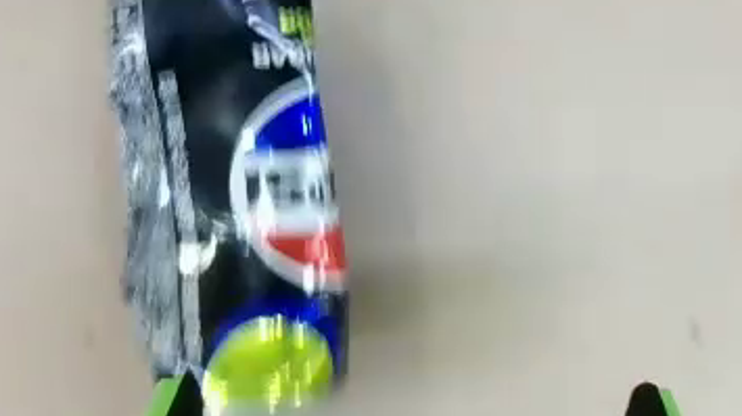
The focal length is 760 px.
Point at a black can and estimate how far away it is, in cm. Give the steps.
Location: (233, 260)
Endpoints: (125, 172), (330, 157)
Size in pixels = sqrt((330 - 125)^2 + (172 - 157)^2) = 206 px
Actual size ≈ 4.9 cm
Depth = focal length * actual size / size in pixels = 760 * 4.9 / 206 = 18.1 cm
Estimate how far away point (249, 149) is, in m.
0.169
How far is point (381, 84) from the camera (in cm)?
21.1
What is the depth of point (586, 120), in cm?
21.6
